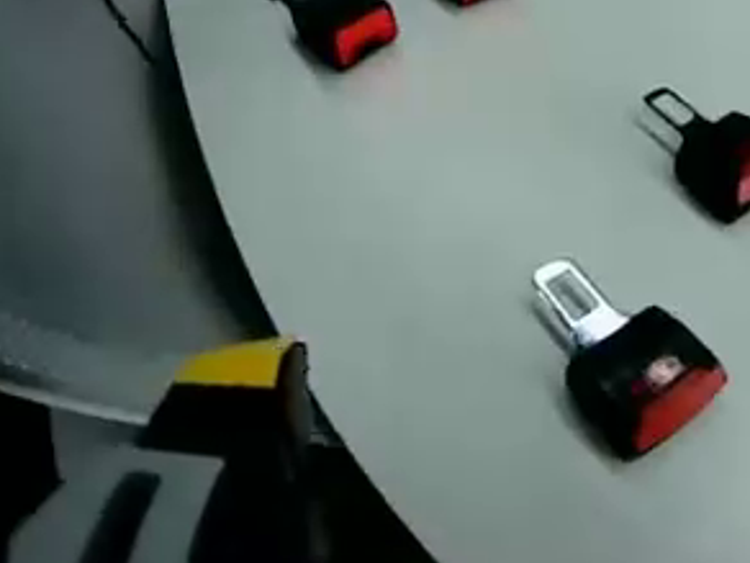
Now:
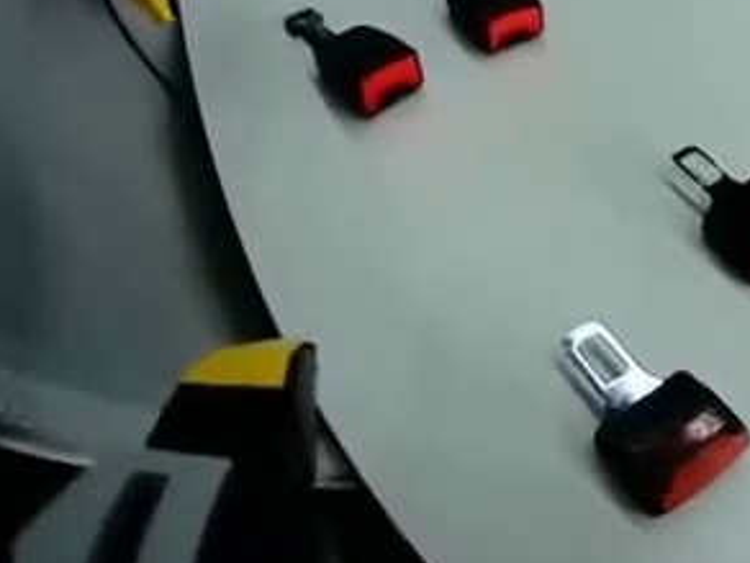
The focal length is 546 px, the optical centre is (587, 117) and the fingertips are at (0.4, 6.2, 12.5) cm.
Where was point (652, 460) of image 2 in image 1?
[624, 400]
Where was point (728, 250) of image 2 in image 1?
[700, 190]
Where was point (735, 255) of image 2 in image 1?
[708, 195]
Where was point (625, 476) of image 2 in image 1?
[598, 417]
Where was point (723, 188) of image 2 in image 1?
[695, 128]
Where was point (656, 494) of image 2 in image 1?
[629, 436]
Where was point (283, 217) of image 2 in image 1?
[259, 170]
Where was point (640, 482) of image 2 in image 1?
[613, 423]
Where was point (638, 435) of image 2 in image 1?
[609, 373]
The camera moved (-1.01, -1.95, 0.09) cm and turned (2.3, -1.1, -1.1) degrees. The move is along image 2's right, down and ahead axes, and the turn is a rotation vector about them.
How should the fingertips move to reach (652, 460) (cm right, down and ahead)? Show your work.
In image 1: (624, 400)
Lens distortion: too large to triangulate
Estimated depth ≈ 17.4 cm
Right of the camera ≈ 2.4 cm
Down from the camera ≈ 12.8 cm
From the fingertips = (right, down, depth) − fingertips = (2.4, 12.8, 17.4) − (0.4, 6.2, 12.5) = (2.0, 6.6, 4.9) cm
Between the fingers? no
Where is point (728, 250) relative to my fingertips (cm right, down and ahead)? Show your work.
In image 1: (700, 190)
Lens distortion: too large to triangulate
Estimated depth ≈ 26.8 cm
Right of the camera ≈ 7.2 cm
Down from the camera ≈ 6.8 cm
From the fingertips = (right, down, depth) − fingertips = (7.2, 6.8, 26.8) − (0.4, 6.2, 12.5) = (6.8, 0.6, 14.3) cm
Between the fingers? no
